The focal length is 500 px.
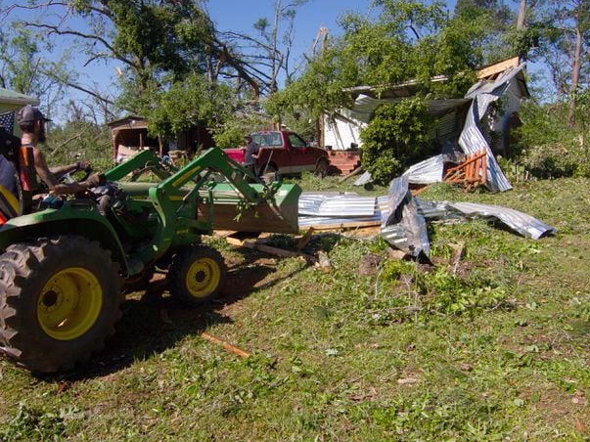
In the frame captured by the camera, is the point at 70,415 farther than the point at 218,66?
No

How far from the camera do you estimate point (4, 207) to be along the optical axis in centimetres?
379

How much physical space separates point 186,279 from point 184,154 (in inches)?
577

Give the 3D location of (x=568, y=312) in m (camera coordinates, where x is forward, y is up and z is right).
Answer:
(4.73, -0.86, 2.56)

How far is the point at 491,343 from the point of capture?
424 centimetres

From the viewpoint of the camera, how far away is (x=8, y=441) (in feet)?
10.6

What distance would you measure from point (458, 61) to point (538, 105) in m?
3.93

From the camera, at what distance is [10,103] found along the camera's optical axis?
18.8 m

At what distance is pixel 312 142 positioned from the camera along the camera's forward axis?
22.1m

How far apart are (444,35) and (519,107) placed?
15.0ft

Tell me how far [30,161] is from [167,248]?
1832 mm

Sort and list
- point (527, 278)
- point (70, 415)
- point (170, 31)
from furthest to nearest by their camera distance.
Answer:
point (170, 31) → point (527, 278) → point (70, 415)

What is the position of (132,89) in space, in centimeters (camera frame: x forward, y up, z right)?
(2485, 657, -811)

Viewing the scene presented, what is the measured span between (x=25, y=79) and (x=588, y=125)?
102 ft

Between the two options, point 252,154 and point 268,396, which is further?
point 252,154

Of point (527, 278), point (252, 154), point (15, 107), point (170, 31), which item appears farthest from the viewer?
point (170, 31)

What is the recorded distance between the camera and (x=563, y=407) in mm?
3322

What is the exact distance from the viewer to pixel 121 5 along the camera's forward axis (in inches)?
996

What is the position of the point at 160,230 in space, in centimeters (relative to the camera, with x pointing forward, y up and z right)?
(514, -10, -138)

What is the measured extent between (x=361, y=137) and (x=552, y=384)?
1180 cm

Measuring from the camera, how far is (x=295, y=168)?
1617 centimetres

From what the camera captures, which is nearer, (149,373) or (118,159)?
(149,373)

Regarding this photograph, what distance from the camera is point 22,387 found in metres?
3.89
